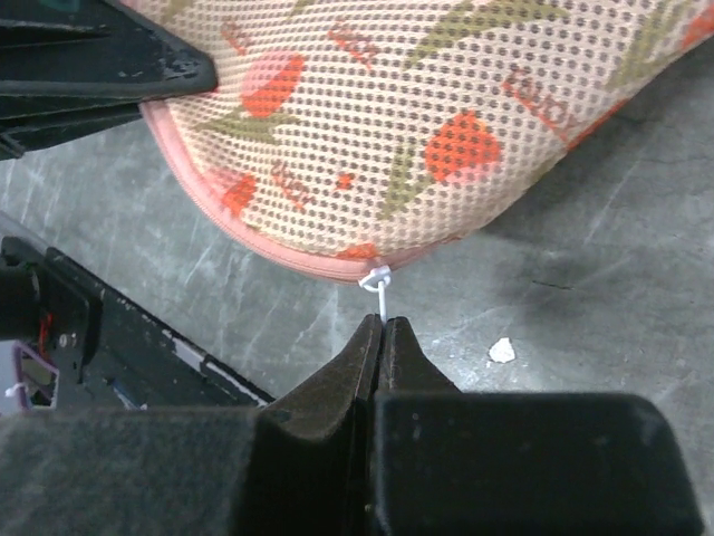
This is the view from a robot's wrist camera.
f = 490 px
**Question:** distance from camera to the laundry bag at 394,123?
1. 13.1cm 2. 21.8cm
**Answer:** 1

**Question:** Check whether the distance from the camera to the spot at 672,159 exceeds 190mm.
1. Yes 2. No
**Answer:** 2

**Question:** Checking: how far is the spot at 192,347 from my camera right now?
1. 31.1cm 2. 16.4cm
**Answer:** 1

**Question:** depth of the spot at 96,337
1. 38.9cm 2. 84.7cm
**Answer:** 1

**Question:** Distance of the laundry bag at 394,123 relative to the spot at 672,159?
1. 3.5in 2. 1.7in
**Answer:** 1

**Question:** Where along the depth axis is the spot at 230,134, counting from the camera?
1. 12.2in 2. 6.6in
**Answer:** 2

